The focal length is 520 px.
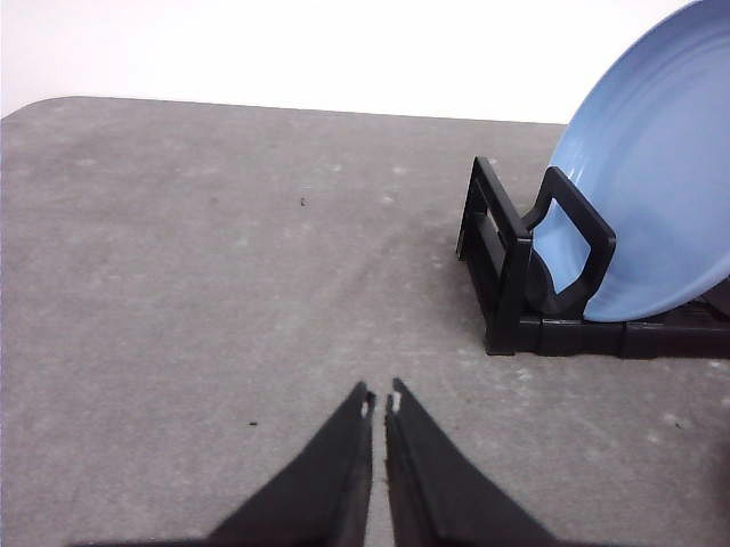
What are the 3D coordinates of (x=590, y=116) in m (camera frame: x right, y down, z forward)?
(0.156, -0.116, 0.386)

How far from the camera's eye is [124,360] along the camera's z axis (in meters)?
0.286

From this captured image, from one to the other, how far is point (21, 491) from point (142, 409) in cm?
5.8

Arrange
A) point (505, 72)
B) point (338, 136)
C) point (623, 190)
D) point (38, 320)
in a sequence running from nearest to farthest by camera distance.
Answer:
point (38, 320), point (623, 190), point (338, 136), point (505, 72)

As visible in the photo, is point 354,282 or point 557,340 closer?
point 557,340

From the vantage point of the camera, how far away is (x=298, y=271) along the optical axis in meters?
0.371

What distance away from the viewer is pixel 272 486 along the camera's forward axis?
80 millimetres

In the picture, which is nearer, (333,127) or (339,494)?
(339,494)

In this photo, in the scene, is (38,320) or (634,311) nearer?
(634,311)

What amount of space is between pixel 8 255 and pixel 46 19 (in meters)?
0.442

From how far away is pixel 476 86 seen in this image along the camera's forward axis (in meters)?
0.699

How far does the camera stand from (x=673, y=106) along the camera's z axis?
0.333 m

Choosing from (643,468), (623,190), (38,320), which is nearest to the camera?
(643,468)

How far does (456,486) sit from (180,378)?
0.755 ft

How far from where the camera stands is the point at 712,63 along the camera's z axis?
1.025 ft

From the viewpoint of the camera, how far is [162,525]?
21.0cm

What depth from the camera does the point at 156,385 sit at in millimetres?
272

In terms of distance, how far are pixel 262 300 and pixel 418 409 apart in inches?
9.67

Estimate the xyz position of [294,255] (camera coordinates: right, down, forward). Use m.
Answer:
(-0.064, -0.013, 0.389)

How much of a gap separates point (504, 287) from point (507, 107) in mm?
500

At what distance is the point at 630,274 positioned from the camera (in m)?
0.319

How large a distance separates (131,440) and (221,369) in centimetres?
5.7

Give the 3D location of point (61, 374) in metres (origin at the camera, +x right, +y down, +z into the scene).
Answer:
(-0.168, 0.054, 0.274)
